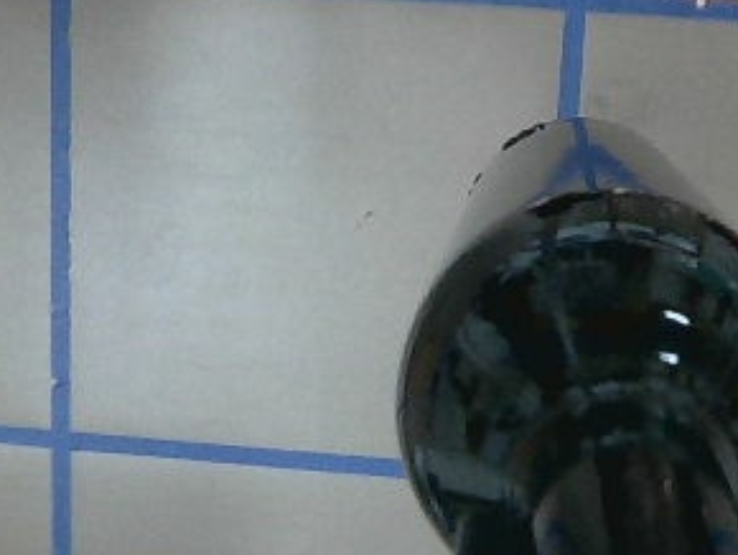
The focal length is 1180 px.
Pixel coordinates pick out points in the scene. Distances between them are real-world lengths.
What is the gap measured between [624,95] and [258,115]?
0.175m

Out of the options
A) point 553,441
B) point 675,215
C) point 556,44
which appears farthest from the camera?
point 556,44

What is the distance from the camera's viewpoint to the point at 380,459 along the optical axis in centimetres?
60.6

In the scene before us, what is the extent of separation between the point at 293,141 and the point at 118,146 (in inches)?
3.40

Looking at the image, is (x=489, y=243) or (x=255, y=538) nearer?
(x=489, y=243)

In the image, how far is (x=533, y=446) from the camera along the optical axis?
16.8 centimetres

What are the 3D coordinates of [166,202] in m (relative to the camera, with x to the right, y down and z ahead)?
(-0.097, -0.037, 0.593)

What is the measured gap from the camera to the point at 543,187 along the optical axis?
0.734 feet

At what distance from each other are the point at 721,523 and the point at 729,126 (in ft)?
1.369

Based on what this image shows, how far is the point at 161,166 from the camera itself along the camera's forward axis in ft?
1.930

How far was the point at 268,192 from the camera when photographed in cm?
58.0

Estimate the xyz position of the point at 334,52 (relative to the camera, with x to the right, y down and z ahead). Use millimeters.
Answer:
(-17, -106, 554)

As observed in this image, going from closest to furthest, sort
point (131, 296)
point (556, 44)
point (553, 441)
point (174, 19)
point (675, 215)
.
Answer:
1. point (553, 441)
2. point (675, 215)
3. point (556, 44)
4. point (174, 19)
5. point (131, 296)

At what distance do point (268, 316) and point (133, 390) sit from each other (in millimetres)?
81

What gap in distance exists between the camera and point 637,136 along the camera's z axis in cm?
53.3

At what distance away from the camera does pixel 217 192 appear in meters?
0.586

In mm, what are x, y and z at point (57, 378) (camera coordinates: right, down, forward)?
(-154, 49, 631)

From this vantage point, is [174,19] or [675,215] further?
[174,19]

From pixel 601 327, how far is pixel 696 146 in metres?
0.377

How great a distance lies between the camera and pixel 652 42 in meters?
0.521

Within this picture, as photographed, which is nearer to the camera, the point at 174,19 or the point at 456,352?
the point at 456,352

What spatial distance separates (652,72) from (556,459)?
39.9 cm

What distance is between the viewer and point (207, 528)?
2.087ft
